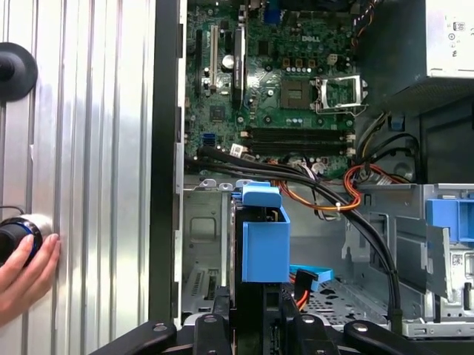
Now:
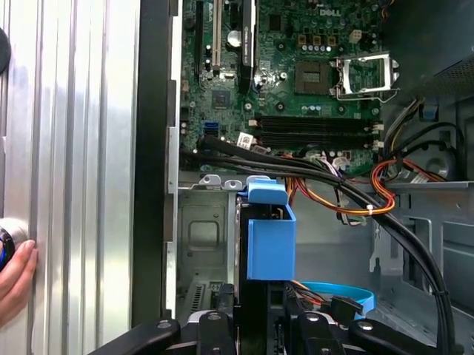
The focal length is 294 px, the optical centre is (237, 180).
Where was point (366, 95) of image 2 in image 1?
[342, 110]
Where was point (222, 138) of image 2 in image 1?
[218, 147]
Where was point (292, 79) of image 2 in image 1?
[278, 96]
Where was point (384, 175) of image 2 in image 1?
[356, 178]
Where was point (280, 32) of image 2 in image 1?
[267, 56]
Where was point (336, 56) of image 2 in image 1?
[316, 76]
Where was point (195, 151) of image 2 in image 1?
[195, 158]
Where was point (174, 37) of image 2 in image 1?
[180, 73]
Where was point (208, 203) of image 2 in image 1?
[206, 201]
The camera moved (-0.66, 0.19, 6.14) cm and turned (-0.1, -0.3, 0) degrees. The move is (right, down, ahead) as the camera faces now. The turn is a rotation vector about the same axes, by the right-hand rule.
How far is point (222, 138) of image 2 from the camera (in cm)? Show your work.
Same point in image 1: (218, 147)
Lens distortion: small
Without the rotation = (218, 147) rotated by (0.1, 0.3, 0) degrees = (220, 146)
Shift in y = 146 - 138 = 8 px, too small to triangulate
Depth ≈ 34.1 cm
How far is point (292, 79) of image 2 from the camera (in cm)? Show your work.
Same point in image 1: (278, 96)
Lens distortion: small
Without the rotation = (278, 96) rotated by (0.1, 0.3, 0) degrees = (280, 95)
Shift in y = 95 - 79 = 16 px
Pixels from centre = 95 - 180 = -85 px
Depth = (focal length × move down - pixels from centre × move ahead) / shift = (294 × 0.19 - (-85) × 6.14) / 16 = (55.86 - (-521.9)) / 16 = 577.76 / 16 = 36.1 cm
